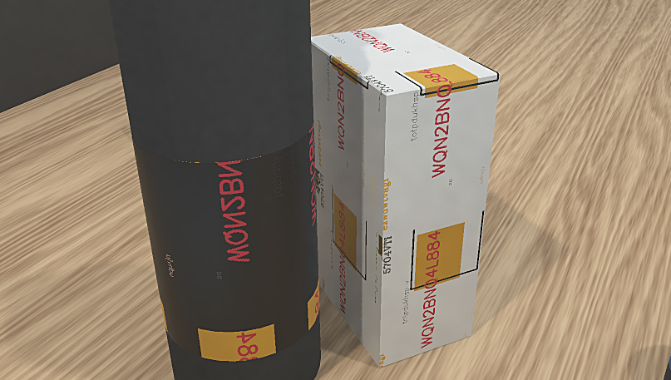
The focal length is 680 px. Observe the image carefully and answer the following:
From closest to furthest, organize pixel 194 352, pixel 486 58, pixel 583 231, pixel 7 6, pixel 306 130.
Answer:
pixel 306 130 → pixel 194 352 → pixel 583 231 → pixel 7 6 → pixel 486 58

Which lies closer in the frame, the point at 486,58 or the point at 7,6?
the point at 7,6

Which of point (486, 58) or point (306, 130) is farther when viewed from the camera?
point (486, 58)

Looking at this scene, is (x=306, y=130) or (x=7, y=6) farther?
(x=7, y=6)

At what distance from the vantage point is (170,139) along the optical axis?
11.60 inches

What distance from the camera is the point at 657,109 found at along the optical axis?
73.5 cm

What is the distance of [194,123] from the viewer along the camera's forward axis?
288 millimetres

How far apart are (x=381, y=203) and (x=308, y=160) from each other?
46 millimetres

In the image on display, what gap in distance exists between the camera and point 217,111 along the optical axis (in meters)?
0.28

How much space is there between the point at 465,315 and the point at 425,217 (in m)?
0.09

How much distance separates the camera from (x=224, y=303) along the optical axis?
0.34m

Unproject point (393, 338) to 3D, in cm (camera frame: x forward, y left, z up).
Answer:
(39.6, -3.4, -8.6)

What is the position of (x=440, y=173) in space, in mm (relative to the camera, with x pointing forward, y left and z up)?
(354, -54, 9)

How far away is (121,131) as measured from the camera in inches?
27.63

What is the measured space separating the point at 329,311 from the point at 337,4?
31.08 inches

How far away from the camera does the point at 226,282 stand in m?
0.33

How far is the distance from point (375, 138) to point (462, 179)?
5.7 centimetres

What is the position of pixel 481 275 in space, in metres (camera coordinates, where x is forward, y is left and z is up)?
(0.481, -0.103, -0.060)

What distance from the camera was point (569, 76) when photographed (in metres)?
0.82

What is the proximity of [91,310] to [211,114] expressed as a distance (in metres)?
0.23

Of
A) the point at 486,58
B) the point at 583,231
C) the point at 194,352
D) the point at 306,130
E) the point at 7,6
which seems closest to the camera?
the point at 306,130

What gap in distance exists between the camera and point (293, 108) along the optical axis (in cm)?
30.5

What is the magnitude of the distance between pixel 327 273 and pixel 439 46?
16.5 cm
